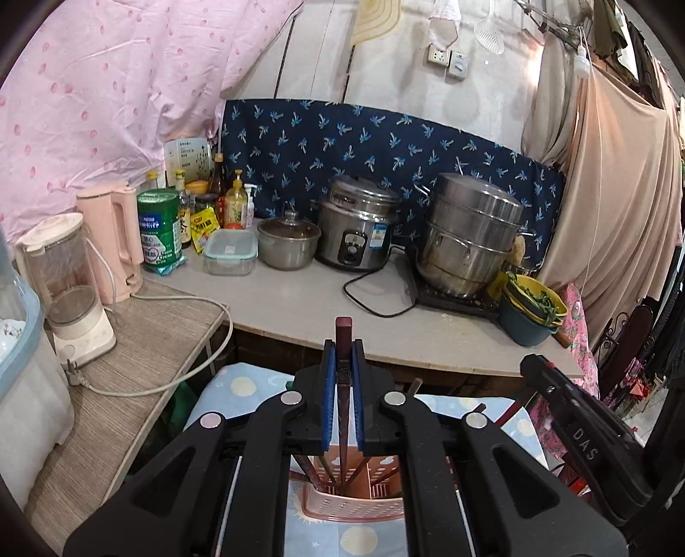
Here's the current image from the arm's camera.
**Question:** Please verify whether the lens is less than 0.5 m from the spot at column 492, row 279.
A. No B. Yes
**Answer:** A. No

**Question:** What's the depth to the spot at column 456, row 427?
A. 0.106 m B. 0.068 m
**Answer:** B. 0.068 m

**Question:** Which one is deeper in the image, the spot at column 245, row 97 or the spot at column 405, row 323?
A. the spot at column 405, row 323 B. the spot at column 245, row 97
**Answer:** B. the spot at column 245, row 97

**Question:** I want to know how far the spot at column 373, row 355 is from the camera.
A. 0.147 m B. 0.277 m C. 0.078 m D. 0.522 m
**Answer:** D. 0.522 m

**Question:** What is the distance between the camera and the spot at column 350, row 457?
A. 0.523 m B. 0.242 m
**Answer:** B. 0.242 m

